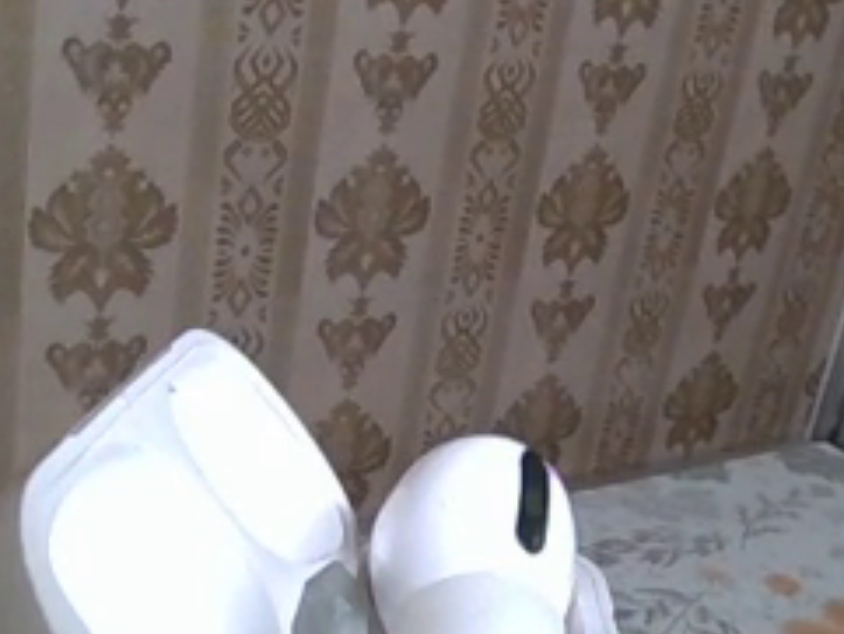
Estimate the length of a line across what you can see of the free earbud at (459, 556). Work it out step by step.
Actual size ~ 1.4 cm
Opposite edges: (369, 556), (572, 556)
Size in the image = 572 - 369 = 203 px
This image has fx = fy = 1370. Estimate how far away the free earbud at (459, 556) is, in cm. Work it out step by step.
Distance = focal length * actual size / size in the image = 1370 * 1.4 / 203 = 9.4 cm
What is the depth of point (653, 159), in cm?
78.2
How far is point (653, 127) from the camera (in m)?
0.770
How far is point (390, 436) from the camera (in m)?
0.754
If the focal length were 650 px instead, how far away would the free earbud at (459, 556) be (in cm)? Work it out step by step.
Distance = focal length * actual size / size in the image = 650 * 1.4 / 203 = 4.5 cm
